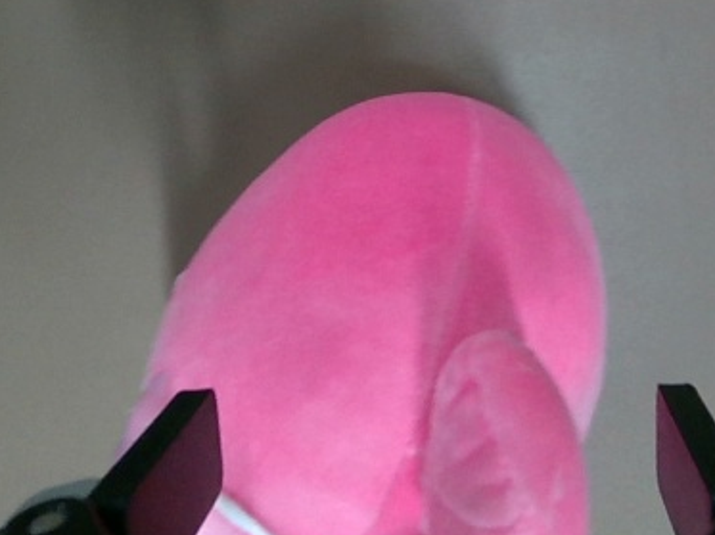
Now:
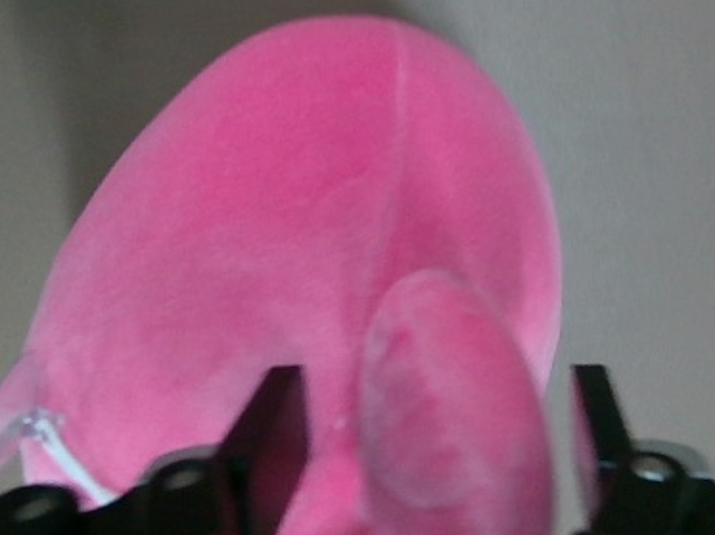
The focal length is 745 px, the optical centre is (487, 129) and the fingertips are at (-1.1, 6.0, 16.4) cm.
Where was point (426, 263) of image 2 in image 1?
[490, 321]
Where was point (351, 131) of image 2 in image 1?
[431, 202]
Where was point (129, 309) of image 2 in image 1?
[242, 341]
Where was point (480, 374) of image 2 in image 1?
[532, 423]
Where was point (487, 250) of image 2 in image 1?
[543, 310]
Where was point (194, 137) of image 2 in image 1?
[299, 197]
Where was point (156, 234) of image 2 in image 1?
[266, 280]
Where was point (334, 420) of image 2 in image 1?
[406, 450]
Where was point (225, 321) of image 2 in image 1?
[321, 358]
